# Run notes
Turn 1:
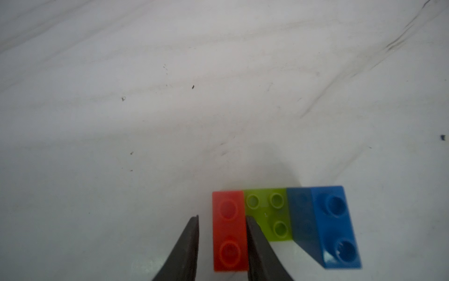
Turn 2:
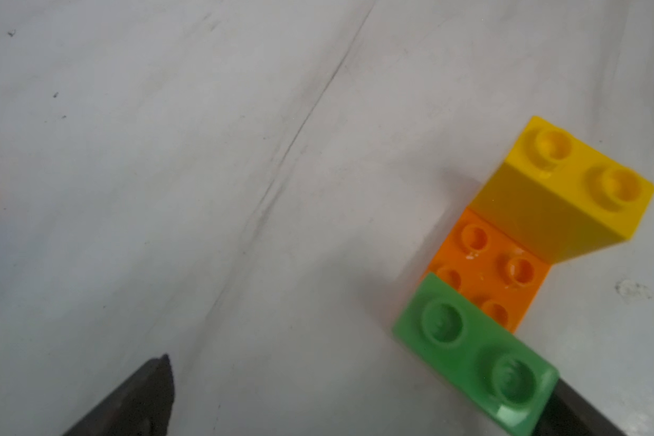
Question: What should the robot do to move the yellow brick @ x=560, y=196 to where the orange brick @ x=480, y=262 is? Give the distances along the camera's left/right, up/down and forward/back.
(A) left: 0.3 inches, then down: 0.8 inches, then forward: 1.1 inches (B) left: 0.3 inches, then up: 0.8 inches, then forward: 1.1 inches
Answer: A

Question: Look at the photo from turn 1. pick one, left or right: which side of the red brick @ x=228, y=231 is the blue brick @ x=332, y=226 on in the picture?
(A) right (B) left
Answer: A

